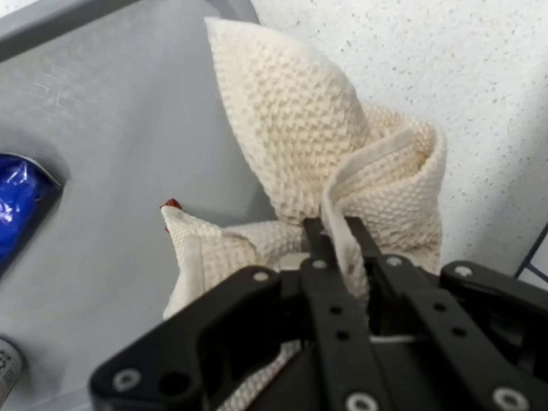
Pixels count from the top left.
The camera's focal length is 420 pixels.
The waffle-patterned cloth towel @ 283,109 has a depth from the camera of 16.4 centimetres.
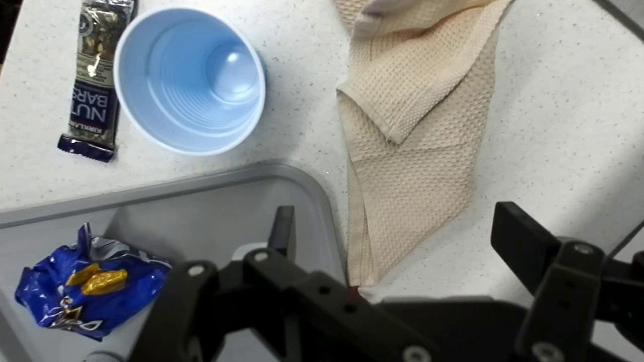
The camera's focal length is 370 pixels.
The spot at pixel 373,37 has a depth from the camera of 31.9 centimetres.
